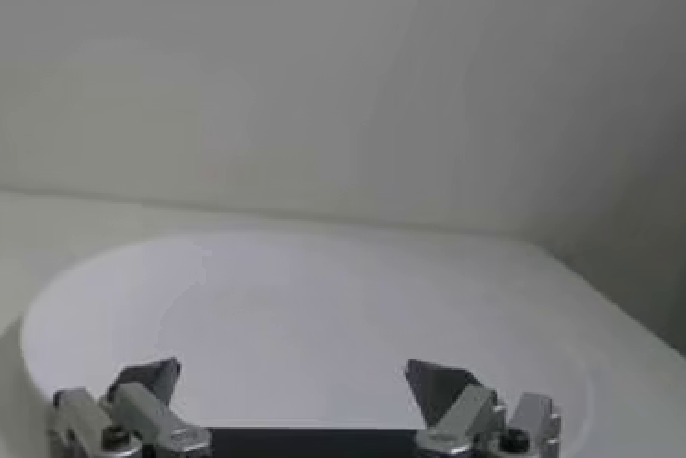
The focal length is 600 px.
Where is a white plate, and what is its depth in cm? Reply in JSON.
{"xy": [293, 317], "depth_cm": 41.3}
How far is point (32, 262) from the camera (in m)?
0.482
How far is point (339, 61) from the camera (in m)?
0.616
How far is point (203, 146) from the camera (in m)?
0.648
